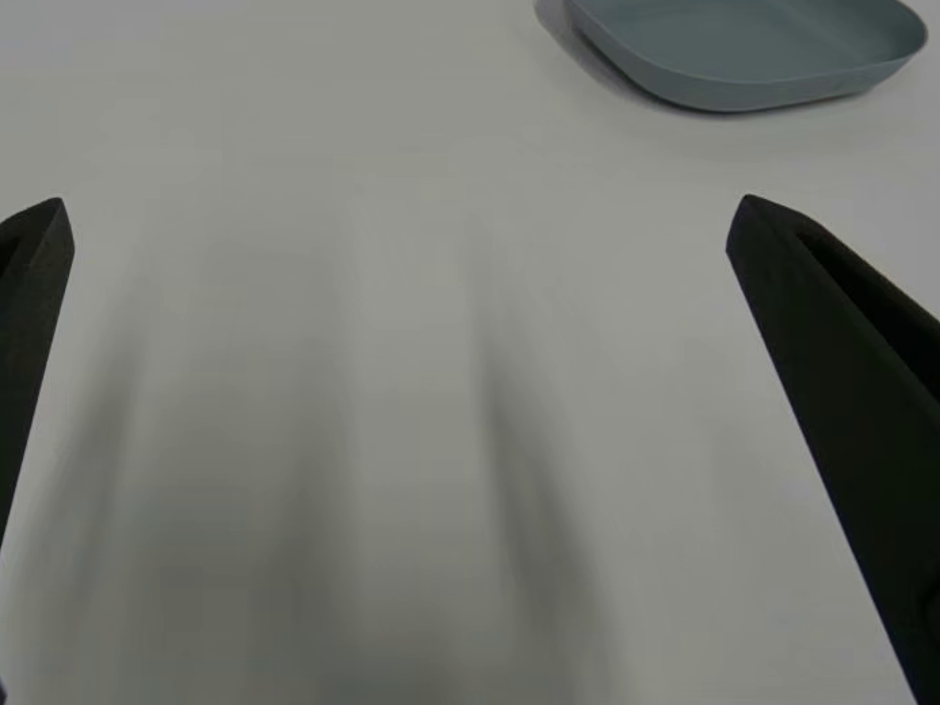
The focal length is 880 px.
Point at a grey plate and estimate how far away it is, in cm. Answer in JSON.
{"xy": [740, 25], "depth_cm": 39.7}
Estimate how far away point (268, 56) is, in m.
0.385
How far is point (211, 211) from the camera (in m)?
0.302
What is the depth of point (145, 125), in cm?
34.4
